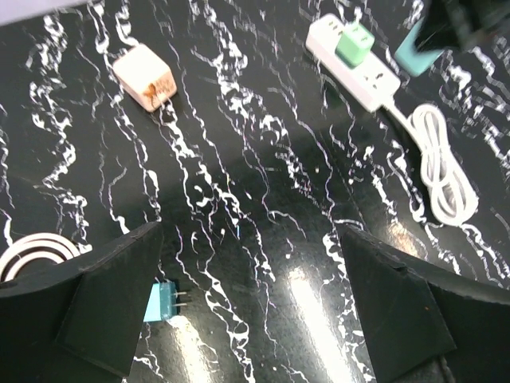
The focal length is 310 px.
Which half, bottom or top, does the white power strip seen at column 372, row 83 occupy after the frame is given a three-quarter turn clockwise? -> top
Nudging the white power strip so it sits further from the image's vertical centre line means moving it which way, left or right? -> right
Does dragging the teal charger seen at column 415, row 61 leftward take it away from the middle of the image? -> no
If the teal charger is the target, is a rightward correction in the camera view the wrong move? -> no
